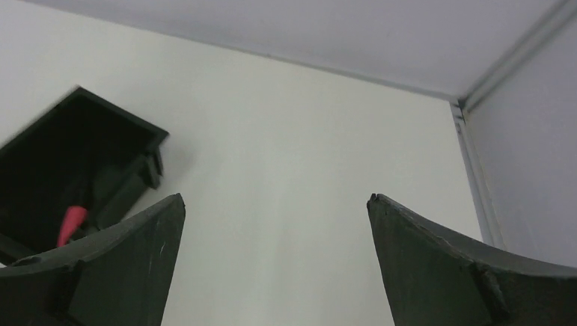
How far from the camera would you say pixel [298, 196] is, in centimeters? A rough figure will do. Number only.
44
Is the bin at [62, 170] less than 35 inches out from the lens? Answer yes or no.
Yes
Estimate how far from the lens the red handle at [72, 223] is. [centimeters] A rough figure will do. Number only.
33
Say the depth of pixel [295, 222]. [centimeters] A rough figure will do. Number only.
42
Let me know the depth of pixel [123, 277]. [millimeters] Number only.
89
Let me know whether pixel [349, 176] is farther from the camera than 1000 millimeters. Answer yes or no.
No
